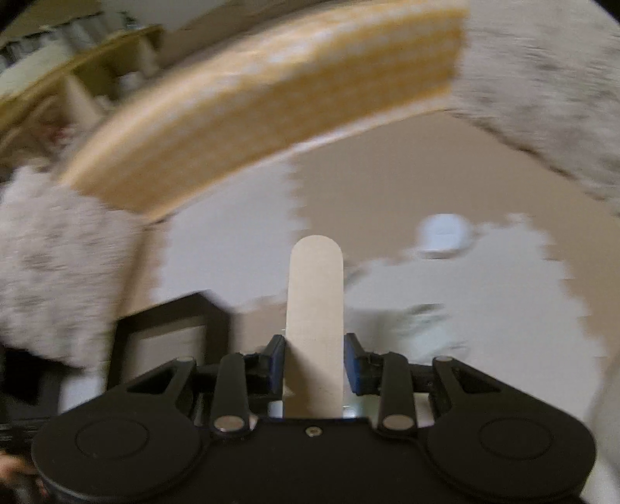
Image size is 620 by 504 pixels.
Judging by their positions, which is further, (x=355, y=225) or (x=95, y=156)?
(x=95, y=156)

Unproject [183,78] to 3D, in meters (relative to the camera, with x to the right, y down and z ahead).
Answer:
(-0.225, -0.323, 0.372)

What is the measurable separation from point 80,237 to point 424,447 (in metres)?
0.58

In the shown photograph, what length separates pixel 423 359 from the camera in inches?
9.71

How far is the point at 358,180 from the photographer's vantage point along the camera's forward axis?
0.41 metres

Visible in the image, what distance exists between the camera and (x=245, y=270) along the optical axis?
0.40 m

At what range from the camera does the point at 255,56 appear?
34.1 centimetres

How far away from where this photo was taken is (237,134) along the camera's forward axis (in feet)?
1.48

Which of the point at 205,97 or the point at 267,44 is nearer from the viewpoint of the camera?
the point at 267,44

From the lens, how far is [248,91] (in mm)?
373

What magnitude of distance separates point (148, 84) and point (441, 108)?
1296 millimetres

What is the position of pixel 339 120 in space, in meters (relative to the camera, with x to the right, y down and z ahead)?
(0.042, -0.264, 0.467)

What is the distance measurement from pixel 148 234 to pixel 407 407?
659mm

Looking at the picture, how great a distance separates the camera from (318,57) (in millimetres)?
342

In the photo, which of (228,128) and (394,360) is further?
(228,128)

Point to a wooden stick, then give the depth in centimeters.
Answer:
(315, 309), 13.6 centimeters

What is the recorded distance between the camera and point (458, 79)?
1.231 feet

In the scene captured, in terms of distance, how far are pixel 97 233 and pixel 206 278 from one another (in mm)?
264
